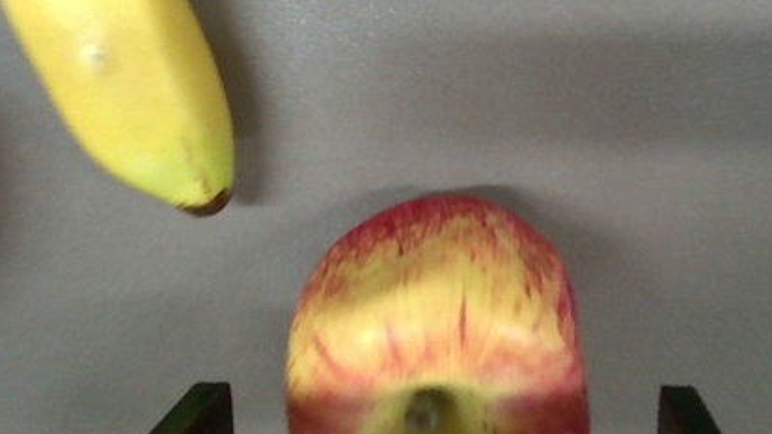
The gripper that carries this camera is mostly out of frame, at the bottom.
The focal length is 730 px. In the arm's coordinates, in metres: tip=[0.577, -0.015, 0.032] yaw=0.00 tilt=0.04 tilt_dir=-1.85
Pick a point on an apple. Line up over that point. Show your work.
Apple: pixel (437, 397)
Spot straight below the gripper: (445, 426)
Offset right in the image: about 0.000 m
Offset up in the image: about 0.016 m
Image right, in the arm's axes = (cos(yaw), sin(yaw)) = (cos(0.00), sin(0.00)) = (1.000, 0.000)
Image up, in the arm's axes = (-sin(yaw), cos(yaw)) = (0.000, 1.000)
Move = offset right * image right + offset up * image up = 0.000 * (1.000, 0.000) + 0.016 * (0.000, 1.000) = (0.000, 0.016) m
New position = tip + move = (0.577, -0.015) + (0.000, 0.016) = (0.577, 0.001) m
Length of the move = sqrt(0.000^2 + 0.016^2) = 0.016 m
Already lined up (within 0.02 m)? 0.016 < 0.02, so yes
